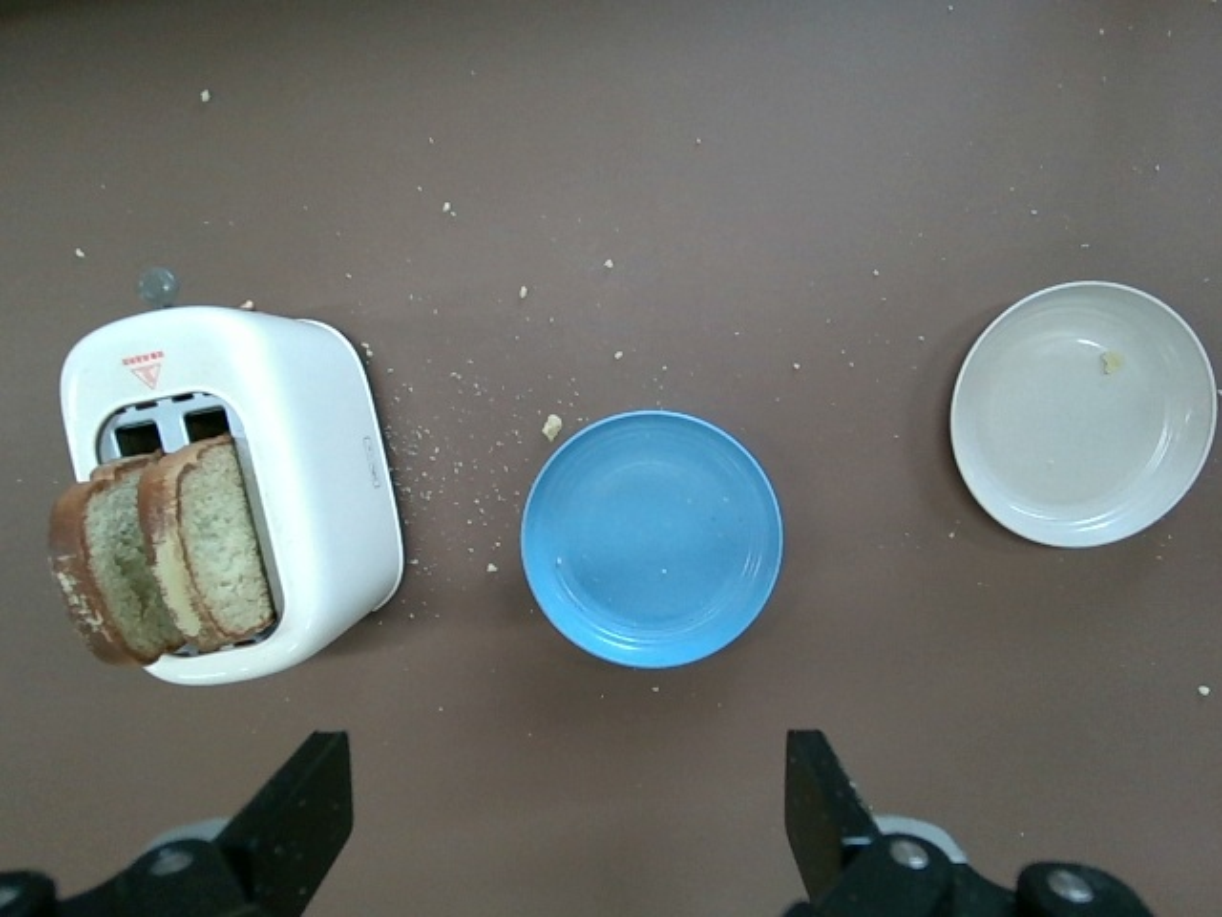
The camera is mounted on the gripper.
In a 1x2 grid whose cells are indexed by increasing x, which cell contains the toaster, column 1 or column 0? column 0
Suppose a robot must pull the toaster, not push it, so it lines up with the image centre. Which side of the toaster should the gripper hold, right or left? right
